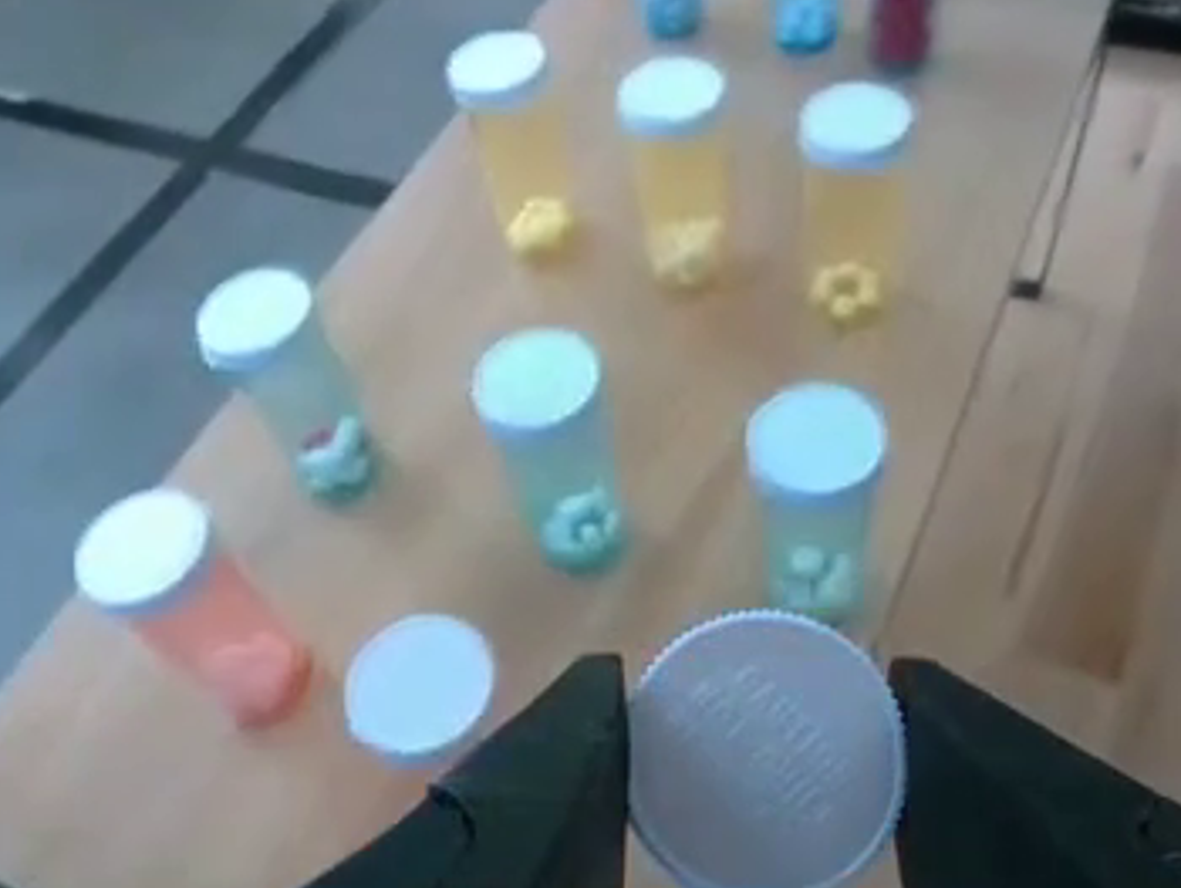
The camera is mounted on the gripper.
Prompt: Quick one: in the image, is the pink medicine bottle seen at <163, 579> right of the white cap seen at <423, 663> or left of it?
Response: left

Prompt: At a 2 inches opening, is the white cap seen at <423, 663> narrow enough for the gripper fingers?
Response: yes

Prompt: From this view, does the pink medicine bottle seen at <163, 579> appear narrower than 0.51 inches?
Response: no

